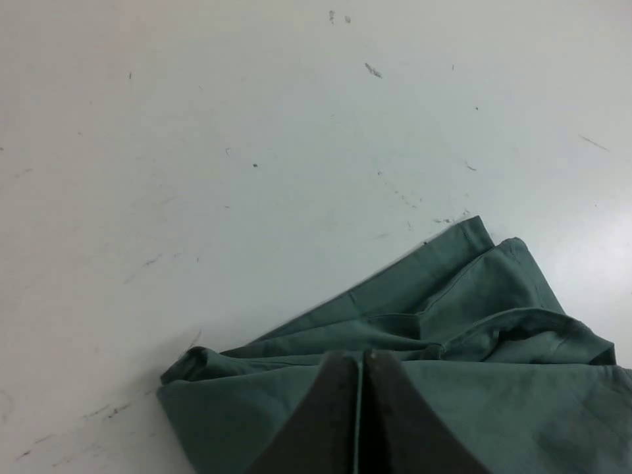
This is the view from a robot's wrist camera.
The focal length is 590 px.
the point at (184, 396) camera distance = 38.4 cm
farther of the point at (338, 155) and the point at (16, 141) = the point at (338, 155)
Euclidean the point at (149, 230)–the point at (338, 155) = 17.8 cm
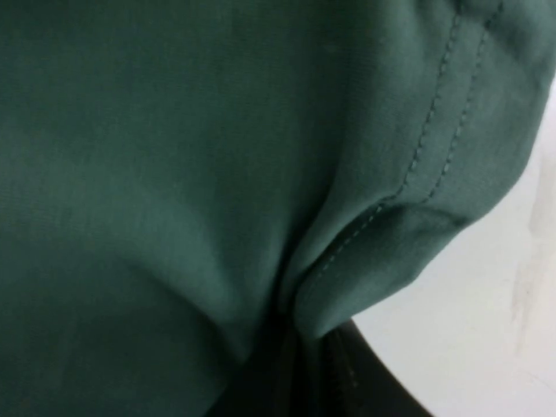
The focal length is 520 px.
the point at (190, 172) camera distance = 11.9 cm
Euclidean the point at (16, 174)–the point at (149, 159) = 3.0 cm
